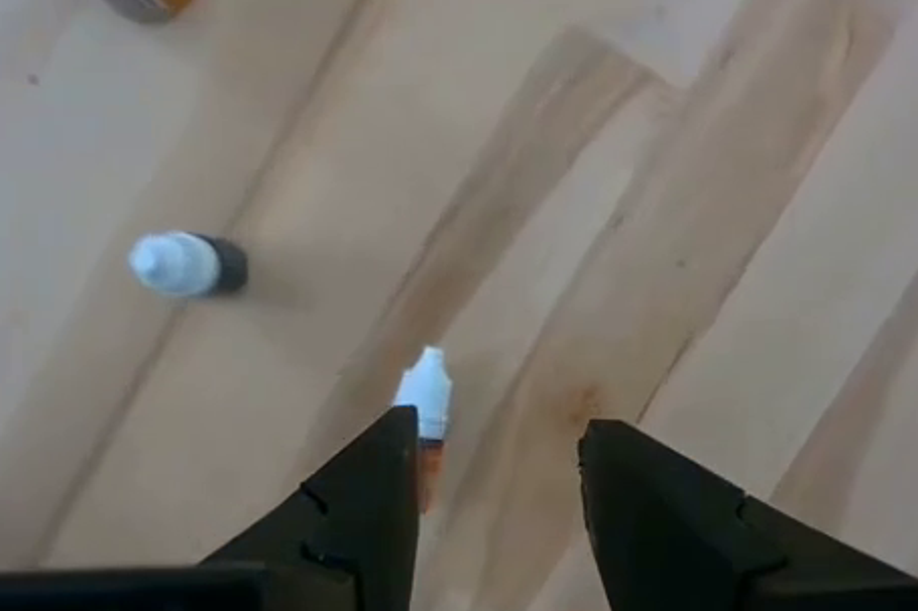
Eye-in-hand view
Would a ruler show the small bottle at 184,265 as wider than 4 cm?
no
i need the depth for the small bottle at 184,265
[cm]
It's 16.7 cm away.
